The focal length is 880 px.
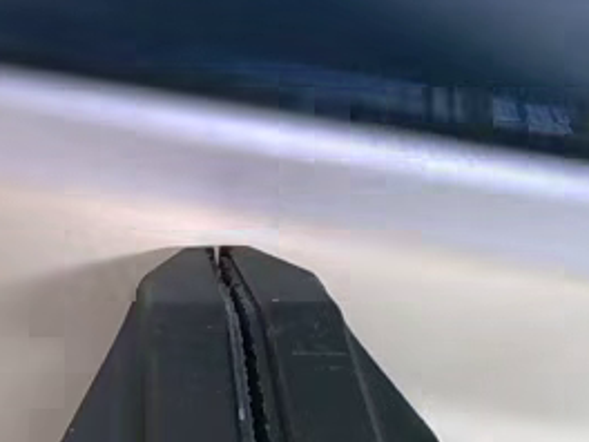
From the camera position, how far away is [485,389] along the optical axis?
0.105 m

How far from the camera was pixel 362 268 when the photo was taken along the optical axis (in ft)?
0.347

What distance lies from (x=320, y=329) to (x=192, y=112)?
0.030 meters

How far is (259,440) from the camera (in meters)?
0.066

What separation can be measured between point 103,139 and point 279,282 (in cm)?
2.6

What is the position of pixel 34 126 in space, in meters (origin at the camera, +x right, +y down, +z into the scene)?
(-0.028, -0.010, 0.093)

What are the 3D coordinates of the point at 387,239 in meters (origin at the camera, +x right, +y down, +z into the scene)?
(0.010, 0.002, 0.106)

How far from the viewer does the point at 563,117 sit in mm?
100

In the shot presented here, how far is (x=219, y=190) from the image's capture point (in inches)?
3.84

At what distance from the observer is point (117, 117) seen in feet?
0.303

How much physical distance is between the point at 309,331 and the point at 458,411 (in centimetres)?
3.4

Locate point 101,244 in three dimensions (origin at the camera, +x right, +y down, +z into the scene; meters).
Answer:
(-0.022, 0.003, 0.099)

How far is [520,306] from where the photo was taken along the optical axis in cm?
11.0

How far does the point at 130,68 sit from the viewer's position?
92 millimetres

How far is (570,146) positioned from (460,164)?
0.47 inches

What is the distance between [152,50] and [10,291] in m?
0.032

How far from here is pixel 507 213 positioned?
0.102m
